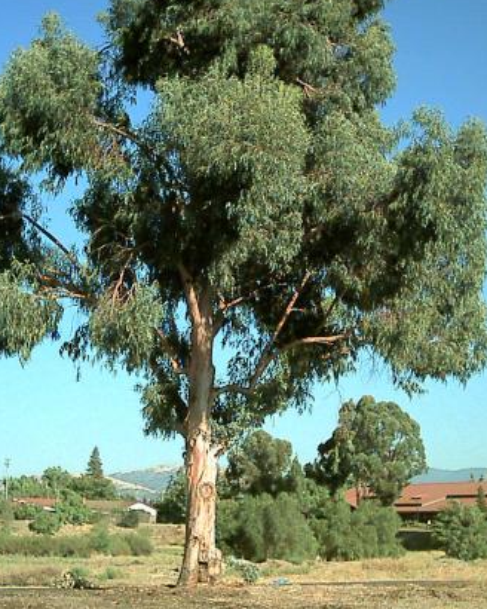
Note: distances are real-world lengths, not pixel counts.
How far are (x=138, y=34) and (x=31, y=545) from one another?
3865 cm

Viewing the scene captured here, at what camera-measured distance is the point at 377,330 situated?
2497 centimetres

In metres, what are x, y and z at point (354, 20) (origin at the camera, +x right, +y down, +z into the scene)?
(2.73, -7.03, 27.34)

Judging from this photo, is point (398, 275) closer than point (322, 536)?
Yes

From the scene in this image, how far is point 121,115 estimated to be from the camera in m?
25.0

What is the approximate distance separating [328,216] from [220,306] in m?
3.70

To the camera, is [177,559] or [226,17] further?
[177,559]

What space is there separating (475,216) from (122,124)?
8158 millimetres

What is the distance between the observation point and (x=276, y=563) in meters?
50.7

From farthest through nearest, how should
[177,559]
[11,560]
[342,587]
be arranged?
1. [177,559]
2. [11,560]
3. [342,587]

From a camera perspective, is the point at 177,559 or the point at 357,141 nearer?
the point at 357,141

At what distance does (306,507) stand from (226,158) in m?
53.3

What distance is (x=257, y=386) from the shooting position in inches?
1075

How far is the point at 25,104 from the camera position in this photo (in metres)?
23.5

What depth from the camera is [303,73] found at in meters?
26.1

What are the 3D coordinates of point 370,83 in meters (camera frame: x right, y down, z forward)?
(3.06, -5.31, 26.65)

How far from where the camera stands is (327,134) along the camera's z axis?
24.3m

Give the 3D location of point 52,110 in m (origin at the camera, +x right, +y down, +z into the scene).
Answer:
(-4.08, -4.15, 23.44)

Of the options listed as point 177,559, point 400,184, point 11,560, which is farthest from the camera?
point 177,559

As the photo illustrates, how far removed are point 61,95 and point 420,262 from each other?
8.46 m

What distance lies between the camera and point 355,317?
25.7 meters

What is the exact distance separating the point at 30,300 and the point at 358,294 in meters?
7.41

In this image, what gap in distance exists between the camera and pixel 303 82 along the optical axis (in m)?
26.1
